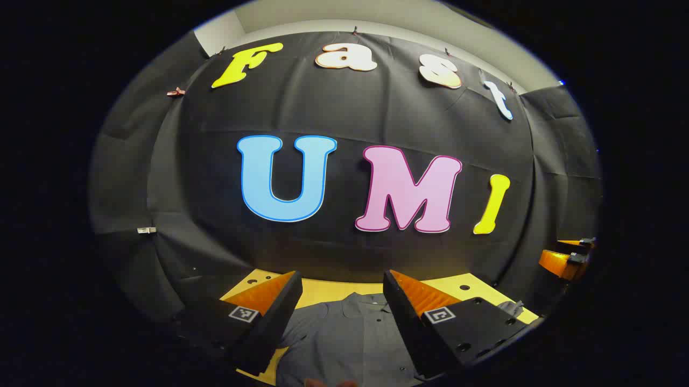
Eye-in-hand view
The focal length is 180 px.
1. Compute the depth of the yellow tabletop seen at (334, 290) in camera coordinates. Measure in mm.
603 mm
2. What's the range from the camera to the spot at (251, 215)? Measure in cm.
55 cm
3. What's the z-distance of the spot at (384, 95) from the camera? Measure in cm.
48 cm
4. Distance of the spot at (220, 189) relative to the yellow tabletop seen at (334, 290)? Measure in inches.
25 in
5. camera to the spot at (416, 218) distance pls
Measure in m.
0.55 m
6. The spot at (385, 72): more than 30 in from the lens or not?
no
